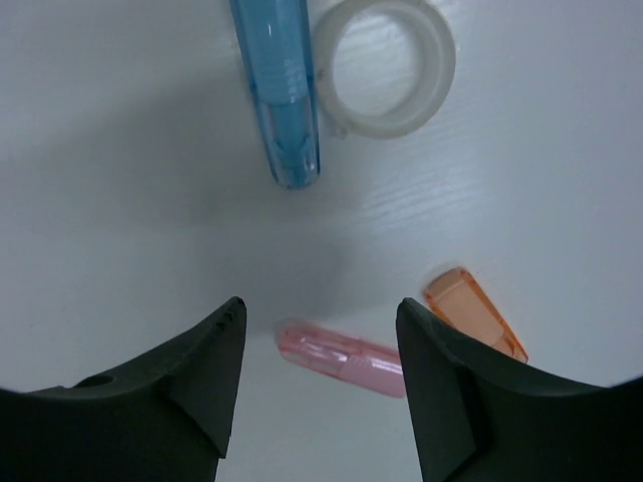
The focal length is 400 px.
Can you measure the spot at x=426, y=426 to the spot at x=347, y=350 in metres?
0.119 metres
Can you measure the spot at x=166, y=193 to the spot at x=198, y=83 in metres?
0.050 metres
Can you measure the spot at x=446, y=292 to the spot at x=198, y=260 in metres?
0.124 metres
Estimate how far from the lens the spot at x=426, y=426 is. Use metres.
0.104 metres
